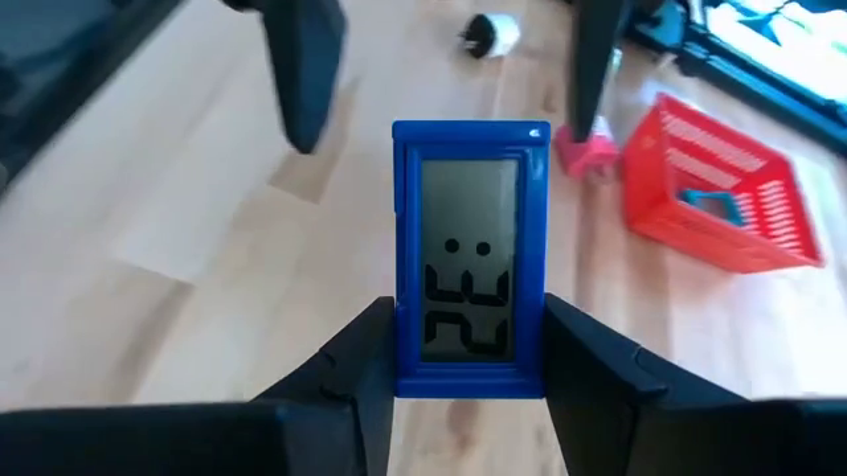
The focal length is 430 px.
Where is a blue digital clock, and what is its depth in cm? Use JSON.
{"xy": [471, 251], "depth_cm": 9.6}
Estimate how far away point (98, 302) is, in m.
0.196
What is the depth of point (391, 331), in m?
0.087
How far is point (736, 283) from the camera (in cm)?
37.1
